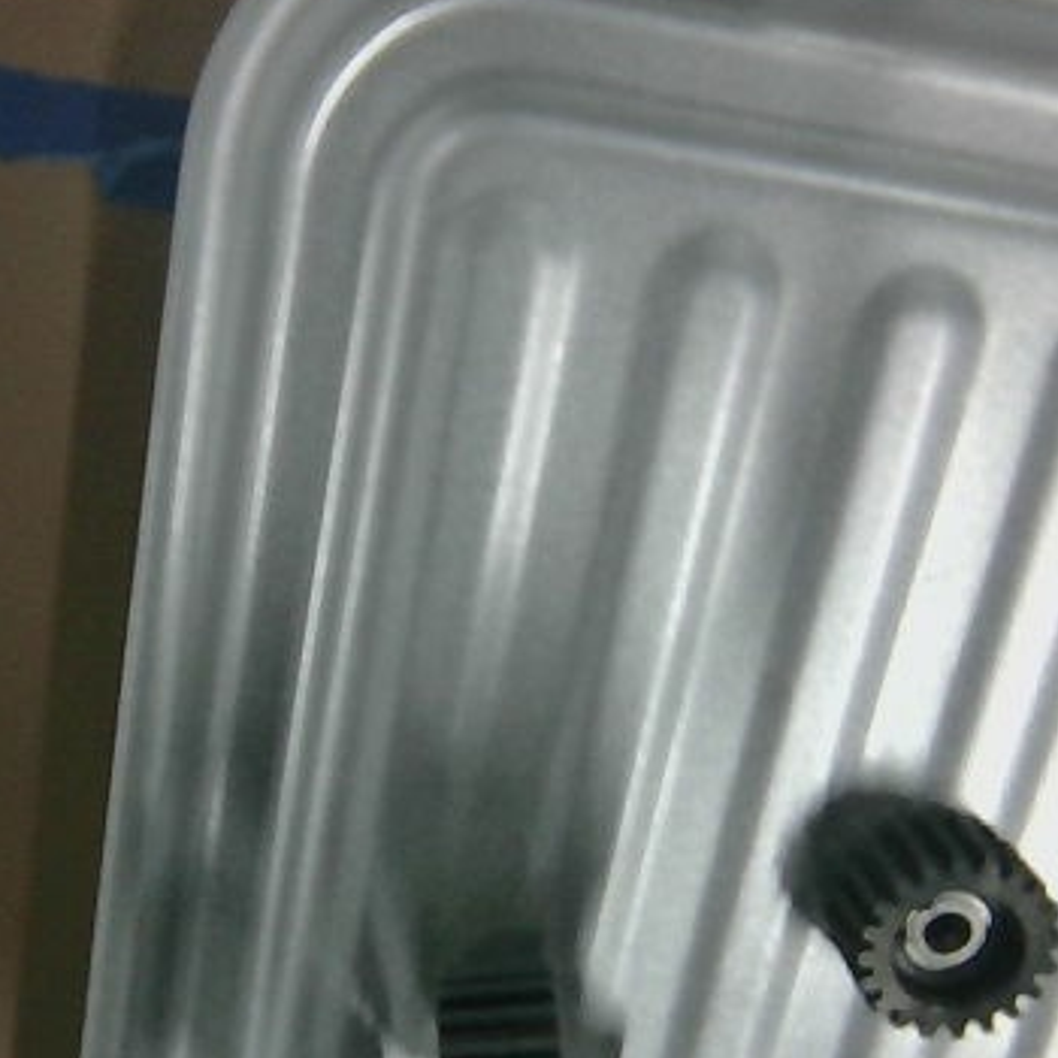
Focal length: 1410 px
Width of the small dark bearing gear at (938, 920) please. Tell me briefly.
Around 28 mm, I'd say.
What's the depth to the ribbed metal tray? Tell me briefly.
About 136 mm from the camera.
